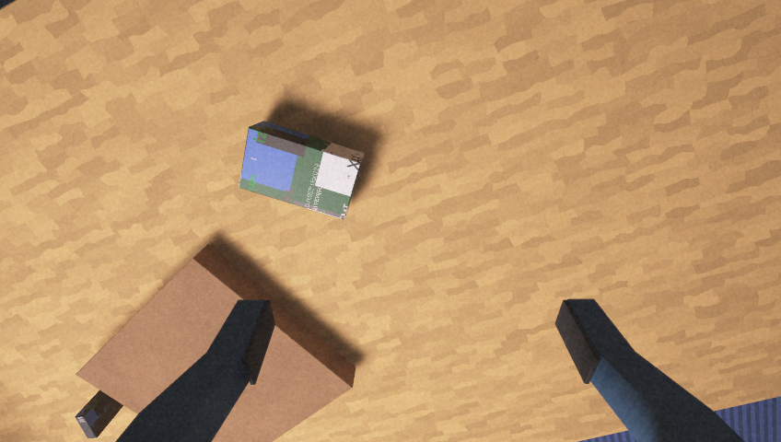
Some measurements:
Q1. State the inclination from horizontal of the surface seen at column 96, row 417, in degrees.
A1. 90

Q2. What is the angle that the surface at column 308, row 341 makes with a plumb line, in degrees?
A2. 0

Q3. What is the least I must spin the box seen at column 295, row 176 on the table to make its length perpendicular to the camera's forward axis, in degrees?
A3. 18

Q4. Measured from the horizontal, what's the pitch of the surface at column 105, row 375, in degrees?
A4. 0

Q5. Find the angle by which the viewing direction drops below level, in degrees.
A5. 67

